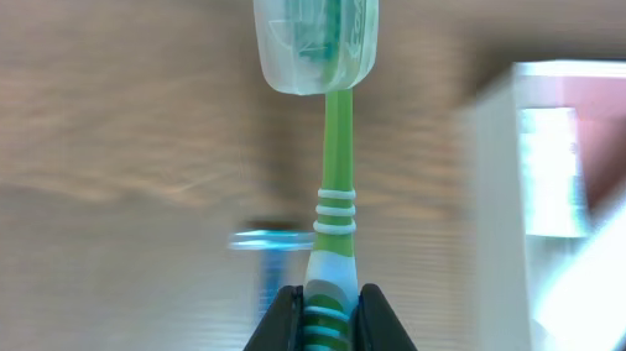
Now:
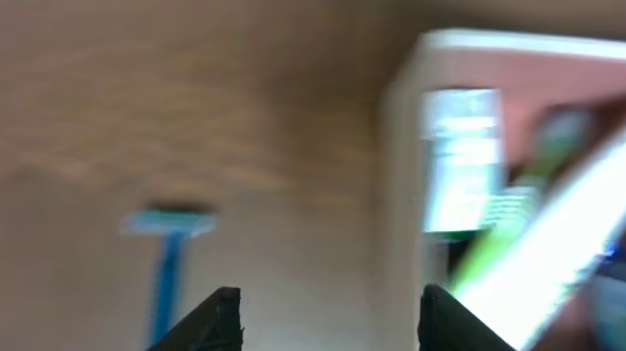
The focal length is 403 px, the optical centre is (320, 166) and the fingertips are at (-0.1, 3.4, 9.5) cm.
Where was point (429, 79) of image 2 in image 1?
[523, 100]
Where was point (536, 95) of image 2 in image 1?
[602, 113]
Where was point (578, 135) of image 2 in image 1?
out of view
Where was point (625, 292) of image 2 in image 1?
out of view
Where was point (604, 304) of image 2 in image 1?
out of view
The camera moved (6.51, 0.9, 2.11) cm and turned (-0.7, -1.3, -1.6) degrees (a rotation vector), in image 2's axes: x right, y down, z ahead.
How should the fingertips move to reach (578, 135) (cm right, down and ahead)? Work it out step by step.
Same point in image 1: out of view, so can't triangulate
Depth by eye ≈ 25.0 cm
Right of the camera ≈ 16.2 cm
Down from the camera ≈ -2.0 cm
From the fingertips = (right, down, depth) - fingertips = (16.2, -2.0, 25.0) - (-0.1, 3.4, 9.5) = (16.3, -5.4, 15.5) cm
Between the fingers? no
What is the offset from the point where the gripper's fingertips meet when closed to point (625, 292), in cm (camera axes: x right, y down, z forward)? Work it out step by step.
Same point in image 1: out of view, so can't triangulate
Depth by eye ≈ 21.3 cm
Right of the camera ≈ 16.3 cm
Down from the camera ≈ 6.8 cm
From the fingertips = (right, down, depth) - fingertips = (16.3, 6.8, 21.3) - (-0.1, 3.4, 9.5) = (16.4, 3.4, 11.8) cm
Between the fingers? no
